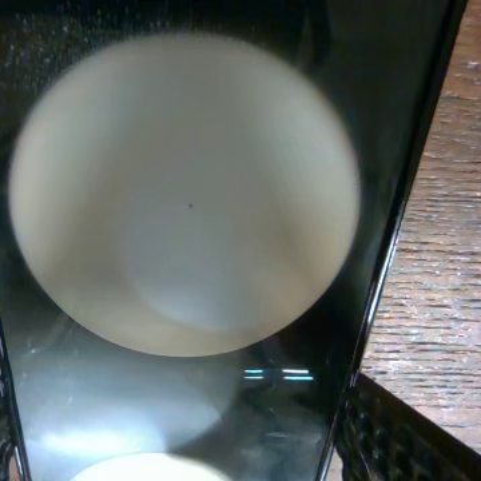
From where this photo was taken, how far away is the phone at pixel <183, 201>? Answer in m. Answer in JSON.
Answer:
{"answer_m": 0.071}
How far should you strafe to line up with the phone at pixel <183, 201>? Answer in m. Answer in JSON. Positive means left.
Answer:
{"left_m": -0.001}
